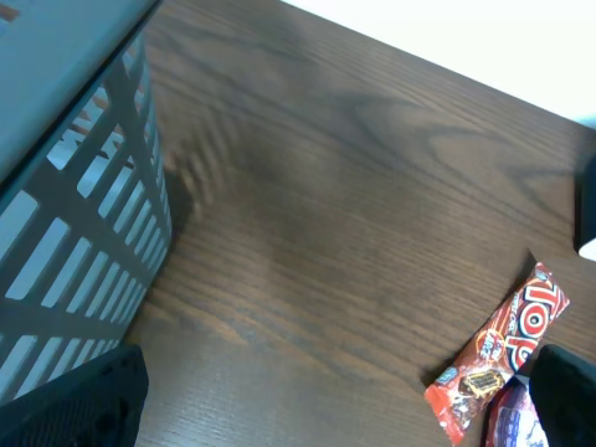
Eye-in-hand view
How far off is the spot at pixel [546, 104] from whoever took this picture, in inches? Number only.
17.2
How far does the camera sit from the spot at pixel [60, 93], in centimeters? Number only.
7.7
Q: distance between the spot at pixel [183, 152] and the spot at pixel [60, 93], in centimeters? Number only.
30.9
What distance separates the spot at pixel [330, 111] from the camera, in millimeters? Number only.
408
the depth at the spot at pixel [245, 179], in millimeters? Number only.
375
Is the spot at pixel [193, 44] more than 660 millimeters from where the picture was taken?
no
